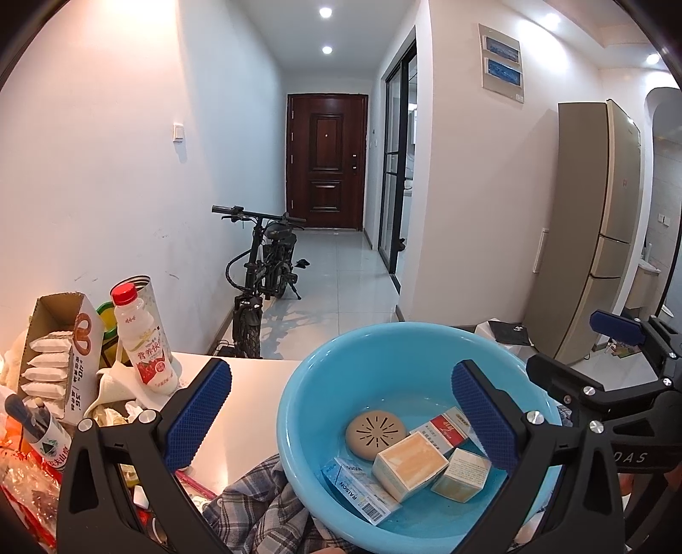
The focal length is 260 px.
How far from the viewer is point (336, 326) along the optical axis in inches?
70.70

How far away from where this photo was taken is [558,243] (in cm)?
123.5

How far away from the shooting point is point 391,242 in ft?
8.316

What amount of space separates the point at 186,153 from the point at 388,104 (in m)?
2.352

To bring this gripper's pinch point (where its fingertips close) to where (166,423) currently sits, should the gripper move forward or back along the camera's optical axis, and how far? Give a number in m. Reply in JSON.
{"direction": "back", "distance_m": 0.068}

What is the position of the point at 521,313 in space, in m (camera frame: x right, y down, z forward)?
(1.392, 0.214, 1.634)

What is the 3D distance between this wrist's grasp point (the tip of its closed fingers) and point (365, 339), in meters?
0.206

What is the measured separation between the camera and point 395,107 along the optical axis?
2161 millimetres

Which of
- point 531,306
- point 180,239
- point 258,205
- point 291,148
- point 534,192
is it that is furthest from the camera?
point 291,148

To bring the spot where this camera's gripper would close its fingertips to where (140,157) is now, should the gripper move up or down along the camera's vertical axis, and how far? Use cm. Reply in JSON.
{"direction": "up", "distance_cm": 51.4}

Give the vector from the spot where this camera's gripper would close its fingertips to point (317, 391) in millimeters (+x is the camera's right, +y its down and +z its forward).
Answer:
(-24, 82, 139)

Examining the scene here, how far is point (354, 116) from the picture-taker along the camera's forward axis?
319.7 cm

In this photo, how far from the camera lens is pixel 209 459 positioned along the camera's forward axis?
25.5 cm

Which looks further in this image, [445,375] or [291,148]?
[291,148]

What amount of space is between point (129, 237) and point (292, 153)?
323.9 centimetres

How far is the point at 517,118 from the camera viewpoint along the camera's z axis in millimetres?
1043

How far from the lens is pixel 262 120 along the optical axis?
2156mm

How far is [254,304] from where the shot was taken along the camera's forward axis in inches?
46.82

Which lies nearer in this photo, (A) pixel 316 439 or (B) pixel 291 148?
(A) pixel 316 439

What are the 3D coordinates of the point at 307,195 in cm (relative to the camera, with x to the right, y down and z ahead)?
(-47.6, -133.2, 371.9)

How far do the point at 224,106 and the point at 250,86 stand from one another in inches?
24.25

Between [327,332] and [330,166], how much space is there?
107.31 inches

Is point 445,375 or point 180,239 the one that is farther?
point 180,239

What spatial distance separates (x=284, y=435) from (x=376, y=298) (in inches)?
79.79

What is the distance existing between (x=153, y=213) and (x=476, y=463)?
3.960 feet

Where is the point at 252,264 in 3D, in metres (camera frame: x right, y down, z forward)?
(-0.427, -0.100, 1.248)

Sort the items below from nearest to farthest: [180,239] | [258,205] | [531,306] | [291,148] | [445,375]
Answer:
1. [445,375]
2. [180,239]
3. [531,306]
4. [258,205]
5. [291,148]
